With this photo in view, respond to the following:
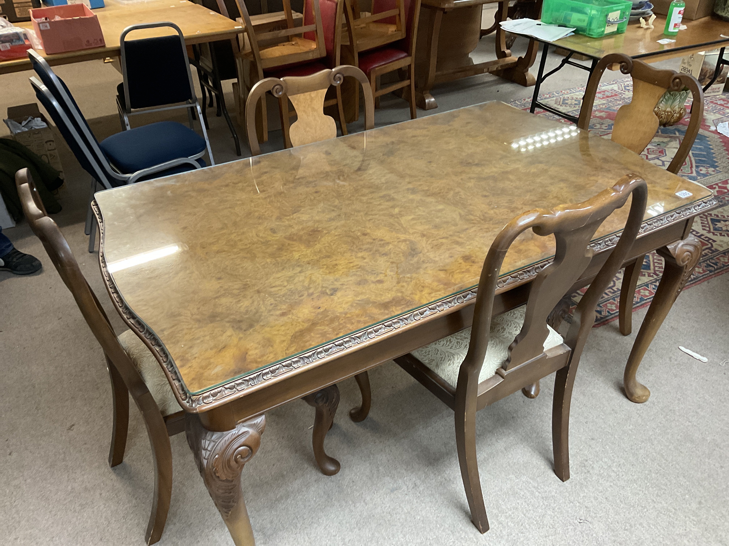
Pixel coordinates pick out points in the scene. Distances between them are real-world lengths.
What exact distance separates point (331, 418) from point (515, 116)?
1.29 metres

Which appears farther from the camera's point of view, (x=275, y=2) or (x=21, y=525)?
(x=275, y=2)

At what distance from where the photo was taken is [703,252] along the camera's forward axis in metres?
2.47

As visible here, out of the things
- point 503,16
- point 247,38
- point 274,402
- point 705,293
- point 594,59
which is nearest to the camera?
point 274,402

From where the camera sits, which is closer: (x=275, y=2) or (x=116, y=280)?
(x=116, y=280)

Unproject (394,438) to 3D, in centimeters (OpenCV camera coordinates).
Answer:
(9, 52, 167)

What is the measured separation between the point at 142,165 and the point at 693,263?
2.07m

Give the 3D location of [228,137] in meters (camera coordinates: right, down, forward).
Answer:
(-0.92, -0.92, 3.64)

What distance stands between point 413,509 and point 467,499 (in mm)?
151

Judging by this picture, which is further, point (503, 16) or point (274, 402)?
point (503, 16)

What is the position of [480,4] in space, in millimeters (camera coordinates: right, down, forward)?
(858, -1991, 3984)

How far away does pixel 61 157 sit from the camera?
11.1ft

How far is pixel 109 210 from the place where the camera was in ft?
4.66

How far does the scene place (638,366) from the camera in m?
1.85

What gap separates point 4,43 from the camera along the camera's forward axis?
8.30 ft

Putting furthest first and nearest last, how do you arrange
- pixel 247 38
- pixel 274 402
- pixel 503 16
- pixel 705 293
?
pixel 503 16 → pixel 247 38 → pixel 705 293 → pixel 274 402

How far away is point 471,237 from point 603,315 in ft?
3.59

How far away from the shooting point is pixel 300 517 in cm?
146

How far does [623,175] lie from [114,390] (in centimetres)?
146

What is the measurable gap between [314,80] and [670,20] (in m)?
2.36

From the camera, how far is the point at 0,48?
8.30ft

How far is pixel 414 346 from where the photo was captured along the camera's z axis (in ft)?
3.87

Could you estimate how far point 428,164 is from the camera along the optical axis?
1674 millimetres
